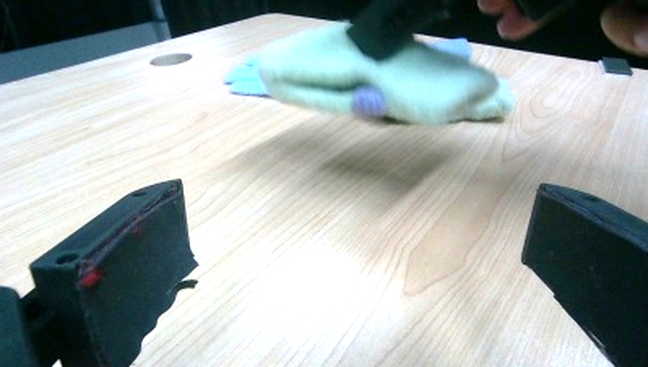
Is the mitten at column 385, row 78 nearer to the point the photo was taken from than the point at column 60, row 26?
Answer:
Yes
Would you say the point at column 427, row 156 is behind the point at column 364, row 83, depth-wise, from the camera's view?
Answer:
Yes
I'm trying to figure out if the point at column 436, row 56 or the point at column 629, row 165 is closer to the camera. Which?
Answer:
The point at column 436, row 56
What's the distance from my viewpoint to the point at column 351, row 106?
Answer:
175 millimeters
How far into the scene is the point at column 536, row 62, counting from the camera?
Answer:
370 millimeters
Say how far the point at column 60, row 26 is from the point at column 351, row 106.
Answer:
1315 millimeters
